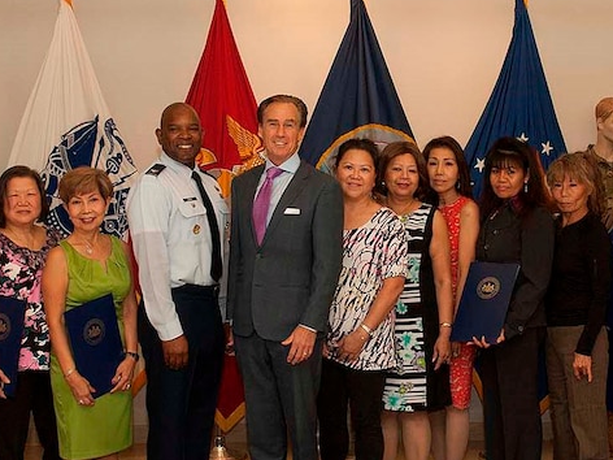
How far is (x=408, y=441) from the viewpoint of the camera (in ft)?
14.2

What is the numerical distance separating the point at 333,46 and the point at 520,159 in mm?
1924

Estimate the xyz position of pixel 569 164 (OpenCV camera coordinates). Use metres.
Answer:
(1.07, -0.27, 4.32)

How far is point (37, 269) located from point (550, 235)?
6.50 ft

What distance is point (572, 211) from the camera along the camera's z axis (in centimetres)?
429

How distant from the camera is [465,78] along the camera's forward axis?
590 centimetres

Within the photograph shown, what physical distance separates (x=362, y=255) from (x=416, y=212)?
0.33m

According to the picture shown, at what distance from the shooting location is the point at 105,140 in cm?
536

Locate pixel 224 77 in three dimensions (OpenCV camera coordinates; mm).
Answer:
(-416, -769, 5339)

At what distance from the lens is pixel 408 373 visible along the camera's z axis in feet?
13.7

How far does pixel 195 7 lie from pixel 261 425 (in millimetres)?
2724

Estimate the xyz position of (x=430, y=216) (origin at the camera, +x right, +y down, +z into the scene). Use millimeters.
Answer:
(483, -53, 4137)

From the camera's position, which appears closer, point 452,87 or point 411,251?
point 411,251

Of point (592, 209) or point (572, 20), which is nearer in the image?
point (592, 209)

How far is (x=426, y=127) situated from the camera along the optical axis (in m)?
5.91

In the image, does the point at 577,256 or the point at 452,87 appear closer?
the point at 577,256

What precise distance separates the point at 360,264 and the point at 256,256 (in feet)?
1.32

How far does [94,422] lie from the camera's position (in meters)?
3.81

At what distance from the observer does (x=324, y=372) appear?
4169mm

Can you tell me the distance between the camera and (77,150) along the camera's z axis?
5304mm

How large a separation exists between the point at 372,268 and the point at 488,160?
763 millimetres
